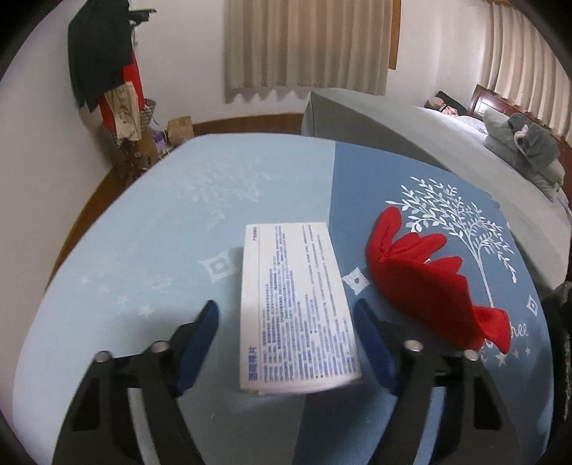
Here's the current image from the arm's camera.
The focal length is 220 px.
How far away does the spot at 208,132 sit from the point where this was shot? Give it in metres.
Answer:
Approximately 1.691 m.
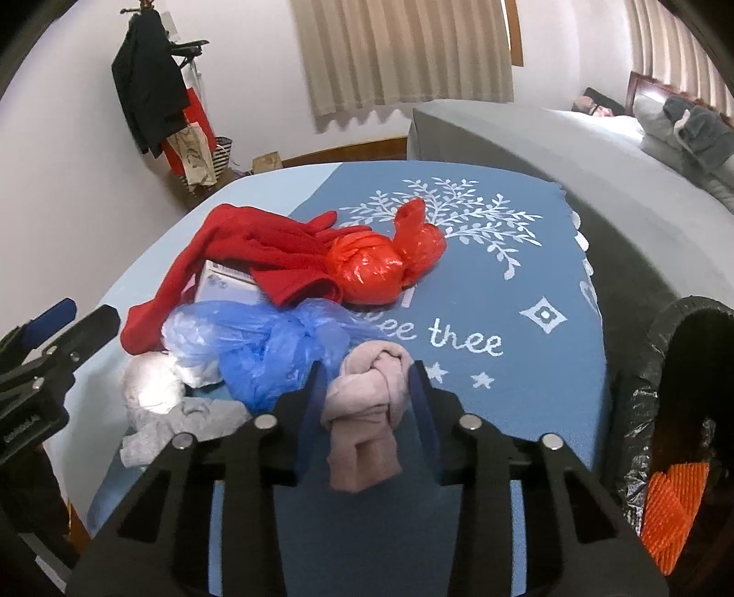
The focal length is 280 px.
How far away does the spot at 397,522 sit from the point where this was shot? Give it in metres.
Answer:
Approximately 0.096 m.
